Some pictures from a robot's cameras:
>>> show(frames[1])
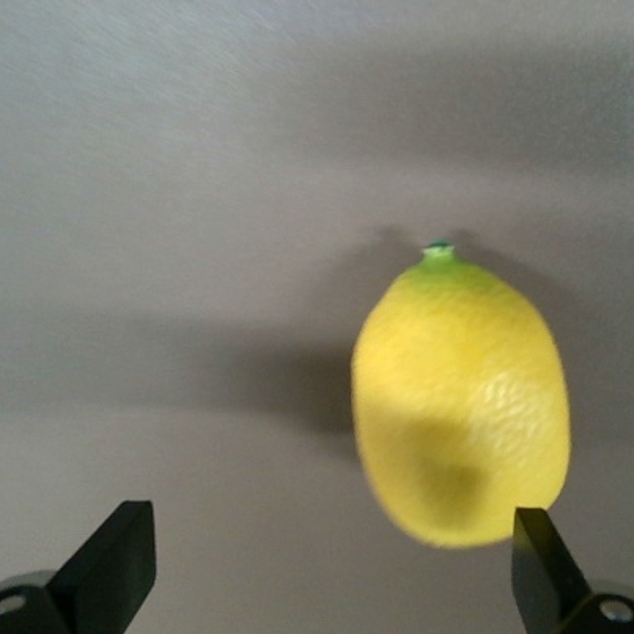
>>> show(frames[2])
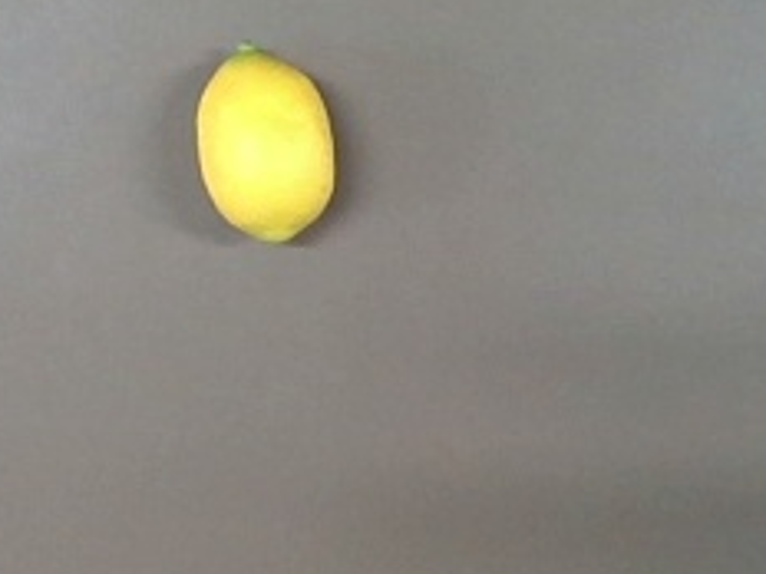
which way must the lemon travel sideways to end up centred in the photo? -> right
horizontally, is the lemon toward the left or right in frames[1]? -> right
